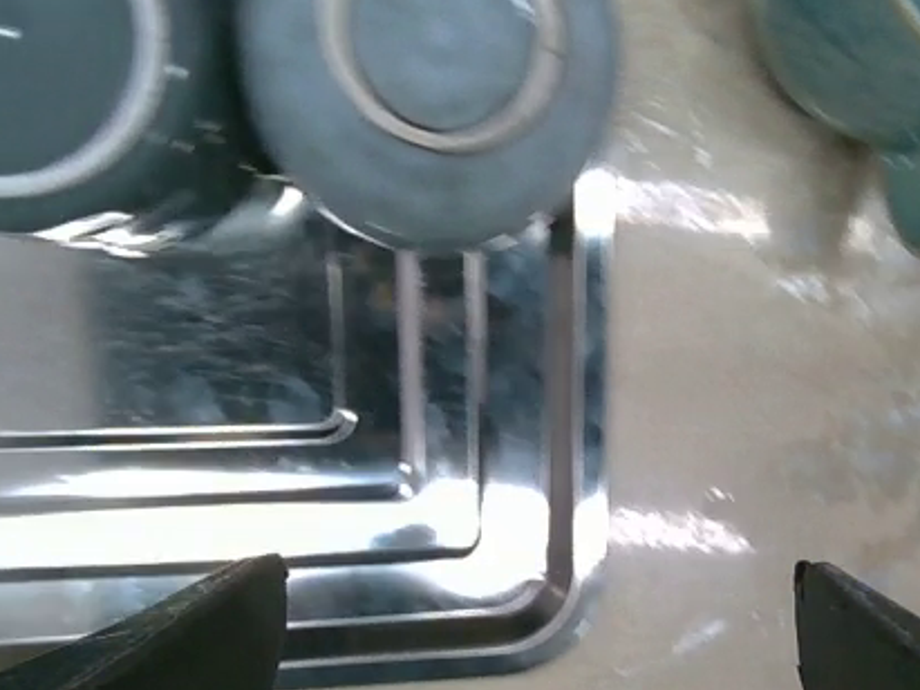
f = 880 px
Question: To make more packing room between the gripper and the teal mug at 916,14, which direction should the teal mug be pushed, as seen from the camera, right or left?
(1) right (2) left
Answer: 1

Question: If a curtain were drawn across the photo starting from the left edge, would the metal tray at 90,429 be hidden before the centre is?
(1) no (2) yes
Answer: 2

